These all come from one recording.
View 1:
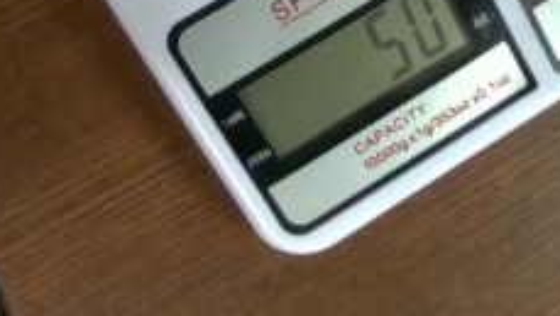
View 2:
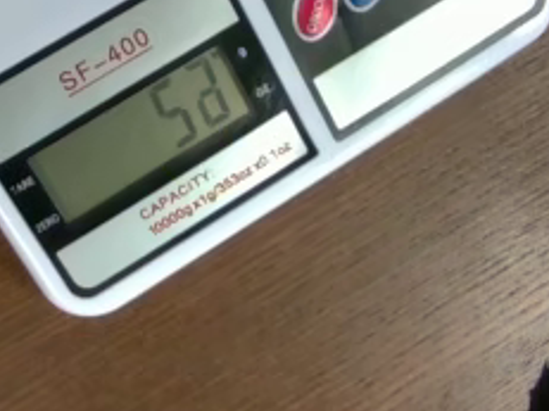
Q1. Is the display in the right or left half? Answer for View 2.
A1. left

